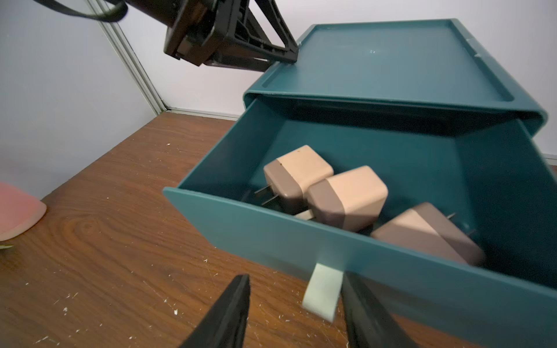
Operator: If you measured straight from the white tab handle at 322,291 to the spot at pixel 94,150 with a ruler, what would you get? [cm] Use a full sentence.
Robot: As the crow flies, the white tab handle at 322,291 to the spot at pixel 94,150 is 74.5 cm.
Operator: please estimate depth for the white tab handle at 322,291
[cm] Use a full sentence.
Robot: The white tab handle at 322,291 has a depth from the camera of 9.7 cm.
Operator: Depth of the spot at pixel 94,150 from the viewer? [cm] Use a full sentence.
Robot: In camera coordinates, the spot at pixel 94,150 has a depth of 56.2 cm.
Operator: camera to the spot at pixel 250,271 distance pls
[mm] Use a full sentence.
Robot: Measured from the camera, the spot at pixel 250,271 is 292 mm away.
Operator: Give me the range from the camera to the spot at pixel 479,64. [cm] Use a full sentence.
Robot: The z-distance from the camera to the spot at pixel 479,64 is 15.4 cm.
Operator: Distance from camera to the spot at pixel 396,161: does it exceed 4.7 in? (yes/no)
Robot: yes
